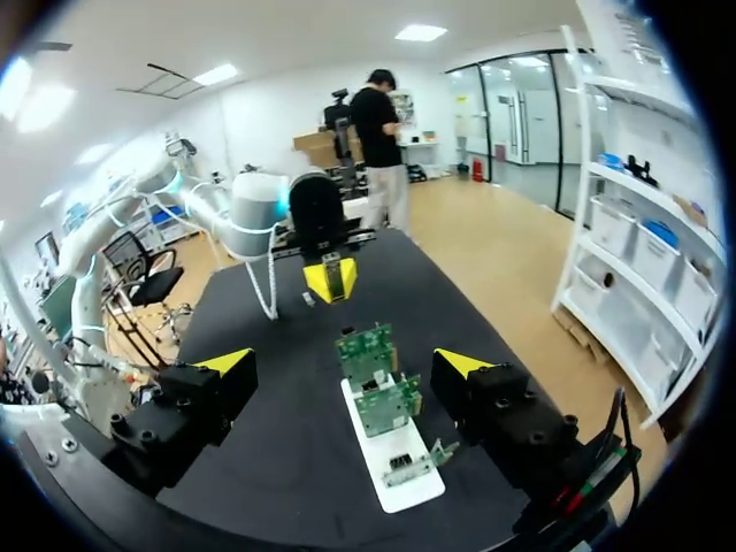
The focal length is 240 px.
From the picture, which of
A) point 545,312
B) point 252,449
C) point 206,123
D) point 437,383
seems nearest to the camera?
point 437,383

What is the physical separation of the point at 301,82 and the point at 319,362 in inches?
166.08

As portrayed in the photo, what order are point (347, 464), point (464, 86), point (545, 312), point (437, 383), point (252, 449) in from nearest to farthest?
point (437, 383) → point (347, 464) → point (252, 449) → point (545, 312) → point (464, 86)

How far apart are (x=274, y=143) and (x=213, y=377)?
13.629ft

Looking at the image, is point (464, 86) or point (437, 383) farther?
point (464, 86)

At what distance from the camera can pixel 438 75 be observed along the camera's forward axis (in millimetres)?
3364

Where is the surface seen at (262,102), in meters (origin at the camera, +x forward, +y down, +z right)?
(3.074, -2.676, -1.448)

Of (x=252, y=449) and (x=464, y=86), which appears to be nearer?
(x=252, y=449)

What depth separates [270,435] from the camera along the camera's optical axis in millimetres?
289

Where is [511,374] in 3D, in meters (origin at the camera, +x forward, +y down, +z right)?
(0.067, 0.038, 0.057)

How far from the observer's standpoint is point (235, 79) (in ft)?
8.956

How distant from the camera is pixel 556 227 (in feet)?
6.795

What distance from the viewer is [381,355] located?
28.7 centimetres

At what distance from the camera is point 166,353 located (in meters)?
1.437

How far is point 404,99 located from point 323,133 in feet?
5.823

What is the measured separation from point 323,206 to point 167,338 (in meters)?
2.131

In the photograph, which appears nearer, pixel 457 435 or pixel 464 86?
pixel 457 435

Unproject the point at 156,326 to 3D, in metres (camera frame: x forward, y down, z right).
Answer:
(1.738, 0.563, -1.888)

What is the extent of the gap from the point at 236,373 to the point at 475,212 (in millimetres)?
3091

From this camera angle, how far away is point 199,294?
2054mm

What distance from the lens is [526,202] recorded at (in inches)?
107.49

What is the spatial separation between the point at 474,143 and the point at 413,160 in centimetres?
130.4

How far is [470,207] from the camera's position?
9.163 ft
